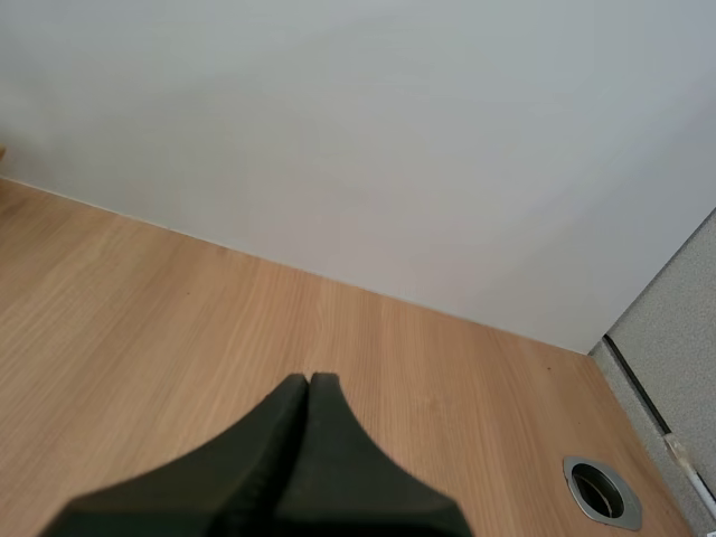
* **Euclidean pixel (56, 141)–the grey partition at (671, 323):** 75.3 cm
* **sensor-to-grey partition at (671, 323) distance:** 52.3 cm
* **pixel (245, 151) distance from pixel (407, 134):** 17.9 cm
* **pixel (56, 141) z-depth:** 48.4 cm
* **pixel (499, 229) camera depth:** 52.3 cm
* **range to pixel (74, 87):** 44.9 cm
